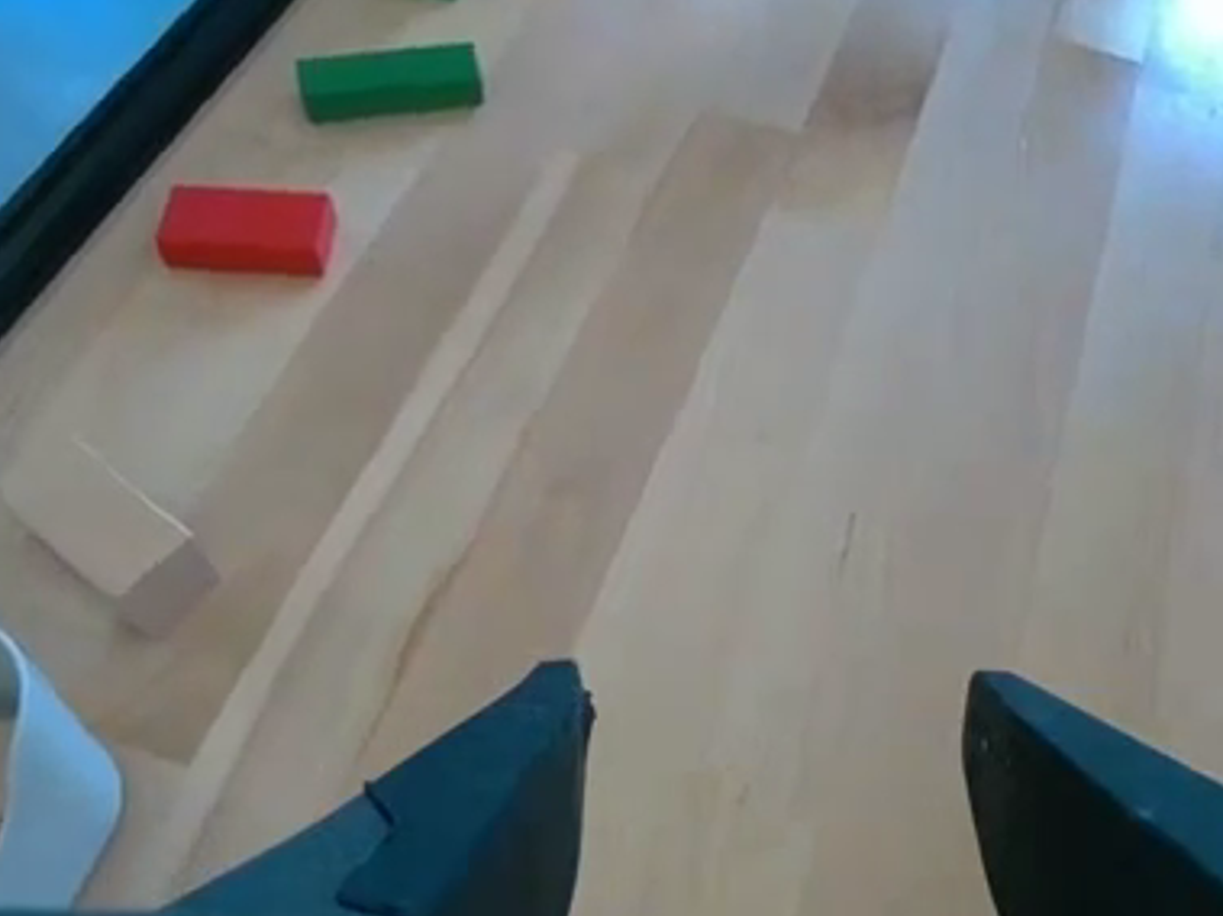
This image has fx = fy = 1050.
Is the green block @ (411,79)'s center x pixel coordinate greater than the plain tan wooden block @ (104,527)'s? Yes
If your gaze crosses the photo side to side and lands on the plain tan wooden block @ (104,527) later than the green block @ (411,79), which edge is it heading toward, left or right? Left
